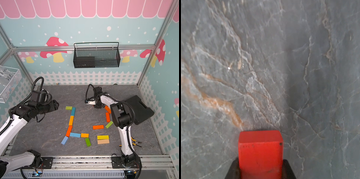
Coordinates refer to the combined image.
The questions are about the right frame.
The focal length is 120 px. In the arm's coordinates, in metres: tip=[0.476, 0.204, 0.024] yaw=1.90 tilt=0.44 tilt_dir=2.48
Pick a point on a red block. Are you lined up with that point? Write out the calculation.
Red block: pixel (260, 146)
Spot straight below the gripper: (261, 170)
Gap right in the image ≈ -0.004 m
Gap up in the image ≈ 0.026 m
Image right, in the arm's axes = (cos(yaw), sin(yaw)) = (cos(1.90), sin(1.90)) = (-0.323, 0.946)
Image up, in the arm's axes = (-sin(yaw), cos(yaw)) = (-0.946, -0.323)
Move = gap right × image right + gap up × image up = -0.004 × (-0.323, 0.946) + 0.026 × (-0.946, -0.323) = (-0.023, -0.012) m
Target = tip + move = (0.476, 0.204) + (-0.023, -0.012) = (0.453, 0.192) m
Length of the move = √((-0.023)² + (-0.012)²) = 0.026 m
Lined up (within 0.02 m)? 0.026 ≥ 0.02, so no
